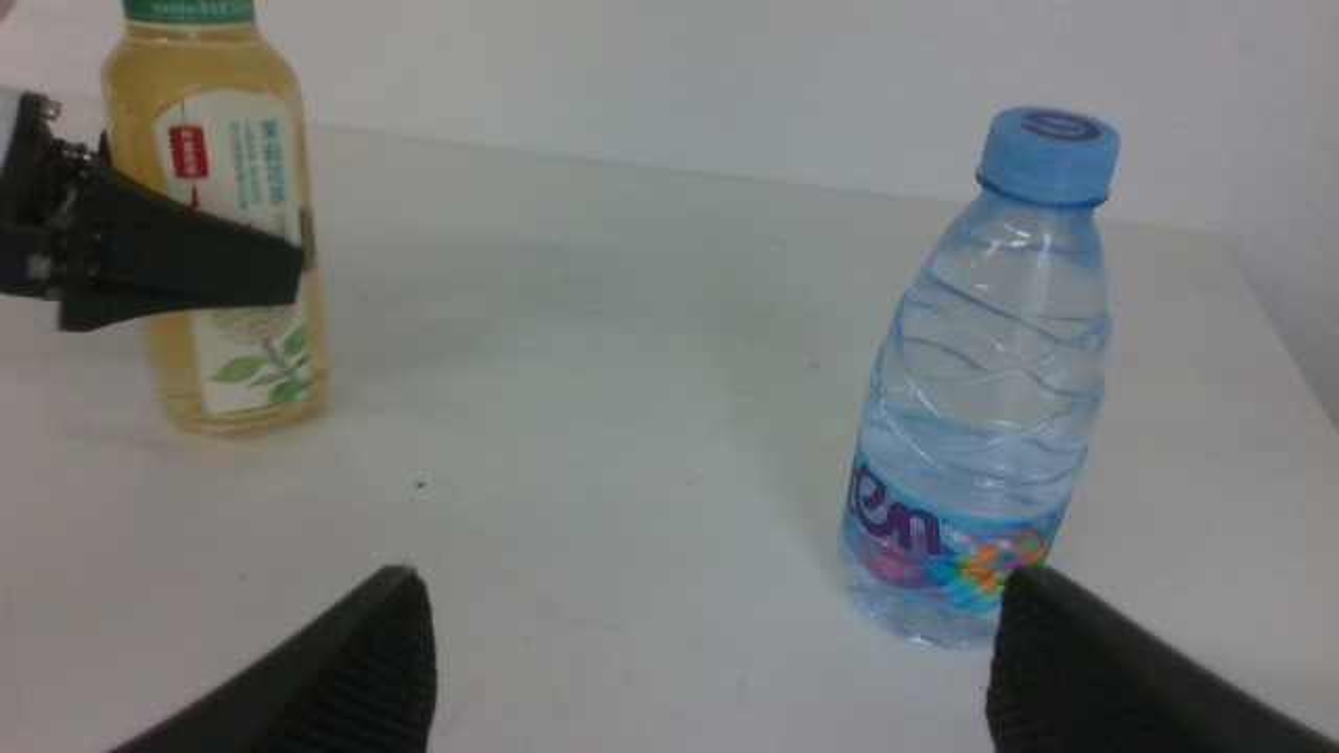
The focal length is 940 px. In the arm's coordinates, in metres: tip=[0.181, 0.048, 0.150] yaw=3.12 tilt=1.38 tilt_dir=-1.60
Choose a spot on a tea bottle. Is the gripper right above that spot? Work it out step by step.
Tea bottle: pixel (231, 155)
Where the gripper would land: below the picture
Gap right in the picture ≈ -0.148 m
Gap up in the picture ≈ 0.210 m
Picture right, in the arm's axes = (cos(yaw), sin(yaw)) = (cos(3.12), sin(3.12)) = (-1.000, 0.022)
Picture up, in the arm's axes = (-sin(yaw), cos(yaw)) = (-0.022, -1.000)
Move = gap right × picture right + gap up × picture up = -0.148 × (-1.000, 0.022) + 0.210 × (-0.022, -1.000) = (0.143, -0.213) m
Goal = tip + move = (0.181, 0.048) + (0.143, -0.213) = (0.324, -0.165) m
Length of the move = √(0.143² + (-0.213)²) = 0.257 m
Lined up (within 0.02 m)? 0.257 ≥ 0.02, so no
